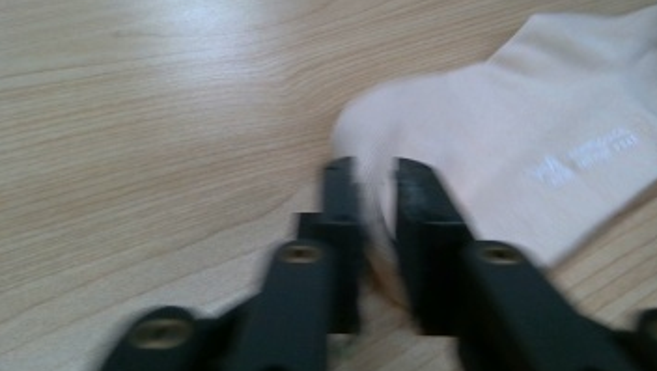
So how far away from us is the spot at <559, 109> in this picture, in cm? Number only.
16.2

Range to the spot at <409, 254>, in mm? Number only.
83

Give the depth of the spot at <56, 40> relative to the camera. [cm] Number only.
15.5

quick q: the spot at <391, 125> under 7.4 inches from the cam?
yes

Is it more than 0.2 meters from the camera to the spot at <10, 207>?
no

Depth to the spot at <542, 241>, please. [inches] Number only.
4.6

